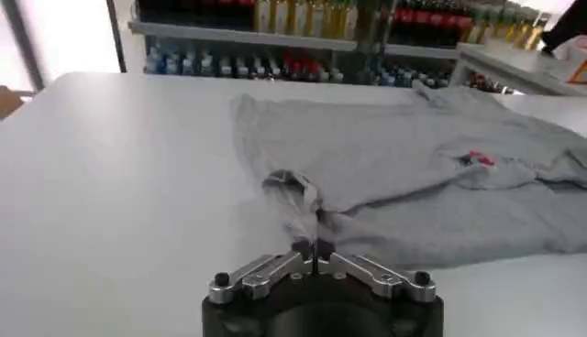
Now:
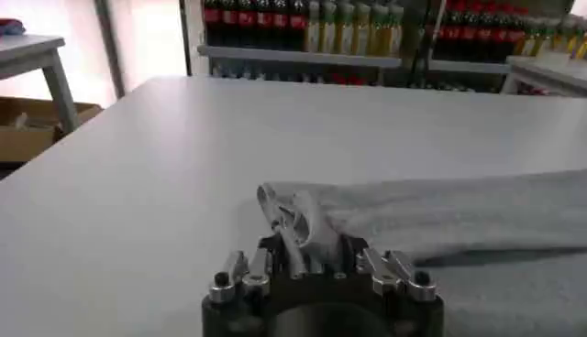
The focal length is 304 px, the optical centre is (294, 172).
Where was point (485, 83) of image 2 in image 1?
[436, 66]
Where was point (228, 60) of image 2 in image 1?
[168, 39]
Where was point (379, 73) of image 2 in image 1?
[333, 55]
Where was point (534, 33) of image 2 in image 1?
[479, 19]
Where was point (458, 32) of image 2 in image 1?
[411, 16]
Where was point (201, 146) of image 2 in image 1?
[135, 188]
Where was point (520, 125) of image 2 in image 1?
[490, 131]
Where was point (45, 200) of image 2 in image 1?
out of view
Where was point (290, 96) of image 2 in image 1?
[245, 100]
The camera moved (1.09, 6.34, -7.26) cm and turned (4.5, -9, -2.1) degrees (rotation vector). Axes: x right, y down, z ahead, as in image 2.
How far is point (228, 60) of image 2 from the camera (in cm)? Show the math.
In image 1: (168, 39)
Lens distortion: small
Without the rotation = (168, 39) rotated by (-4.5, 9, 2.1) degrees = (228, 69)
Parallax in y = 69 - 60 = 9 px, too small to triangulate
Depth ≈ 154.2 cm
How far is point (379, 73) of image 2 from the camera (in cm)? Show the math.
In image 1: (333, 55)
Lens distortion: small
Without the rotation = (333, 55) rotated by (-4.5, 9, 2.1) degrees = (385, 81)
Parallax in y = 81 - 73 = 8 px, too small to triangulate
Depth ≈ 154.8 cm
